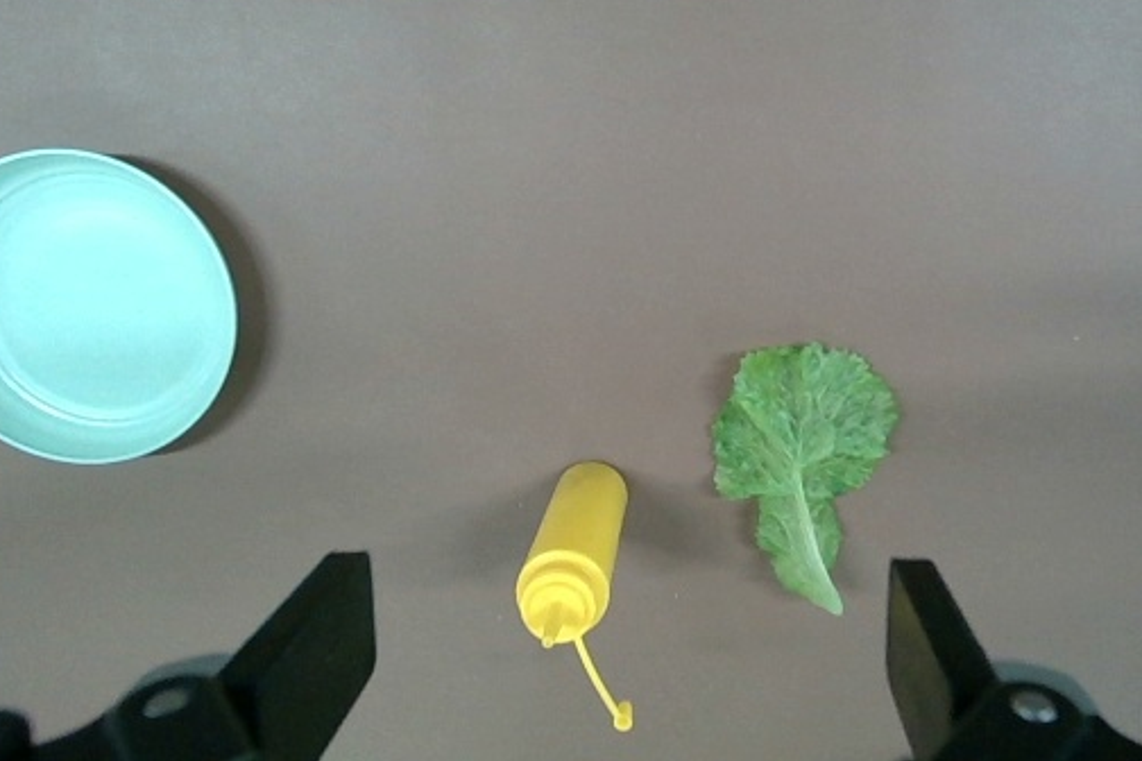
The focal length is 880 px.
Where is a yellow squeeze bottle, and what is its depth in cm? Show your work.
Position in the image: (563, 590)
Edge pixels: (517, 598), (608, 596)
Span in pixels = √((608 - 517)² + (598 - 596)²) = 91 px
Real span ≈ 4.5 cm
Distance from the camera = focal length · real span / span in pixels = 880 · 4.5 / 91 = 43.5 cm
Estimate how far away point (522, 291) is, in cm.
56.0
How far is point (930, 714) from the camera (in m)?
0.121
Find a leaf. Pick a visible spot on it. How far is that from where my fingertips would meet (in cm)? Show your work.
Where the fingertips would meet: pixel (639, 578), depth ≈ 16.4 cm
Leaf: pixel (805, 424), depth ≈ 55.2 cm
Forward = object depth - fingertip depth = 55.2 - 16.4 = 38.8 cm
Right of the fingertips ≈ 7.9 cm
Down from the fingertips ≈ 4.4 cm
Straight-line distance = √(forward² + right² + down²) = √(38.8² + 7.9² + 4.4²) = 39.8 cm
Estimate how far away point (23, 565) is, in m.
0.588
